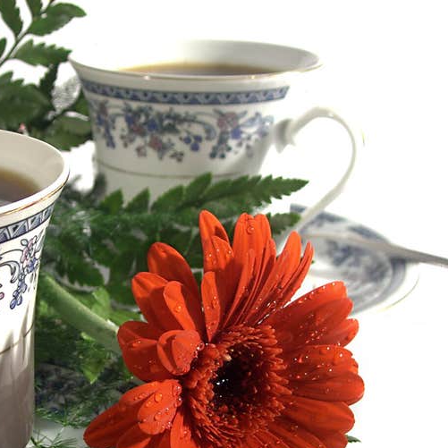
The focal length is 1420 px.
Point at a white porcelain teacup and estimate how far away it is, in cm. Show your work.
Position in the image: (194, 110)
Edge pixels: (92, 110), (339, 115)
Span in pixels = √((339 - 92)² + (115 - 110)²) = 247 px
Real span ≈ 8.2 cm
Distance from the camera = focal length · real span / span in pixels = 1420 · 8.2 / 247 = 47.1 cm
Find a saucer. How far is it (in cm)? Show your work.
Position in the image: (356, 264)
Edge pixels: (291, 208), (403, 297)
Span in pixels = √((403 - 291)² + (297 - 208)²) = 143 px
Real span ≈ 5.2 cm
Distance from the camera = focal length · real span / span in pixels = 1420 · 5.2 / 143 = 51.6 cm
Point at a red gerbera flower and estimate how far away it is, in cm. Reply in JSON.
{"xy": [232, 378], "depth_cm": 34.2}
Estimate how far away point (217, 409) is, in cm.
33.6
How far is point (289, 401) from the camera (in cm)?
34.3
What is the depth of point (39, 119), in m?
0.516
